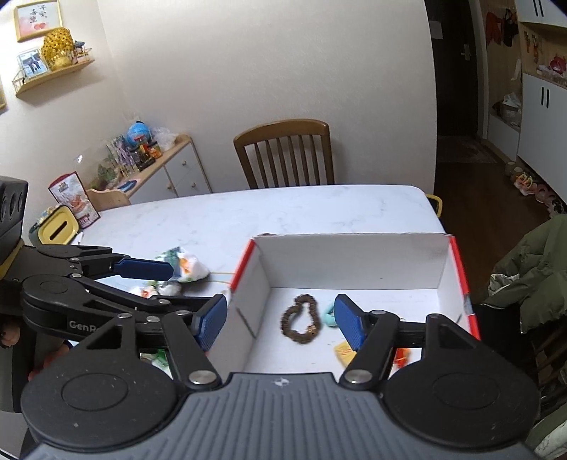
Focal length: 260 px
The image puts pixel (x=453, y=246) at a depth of 0.278 metres.
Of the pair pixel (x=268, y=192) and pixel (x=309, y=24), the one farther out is pixel (x=309, y=24).
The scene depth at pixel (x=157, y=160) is 1.157 metres.
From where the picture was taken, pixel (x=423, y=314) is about 0.326 metres away.
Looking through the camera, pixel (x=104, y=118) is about 1.070 metres away.
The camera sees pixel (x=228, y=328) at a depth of 0.297 metres.
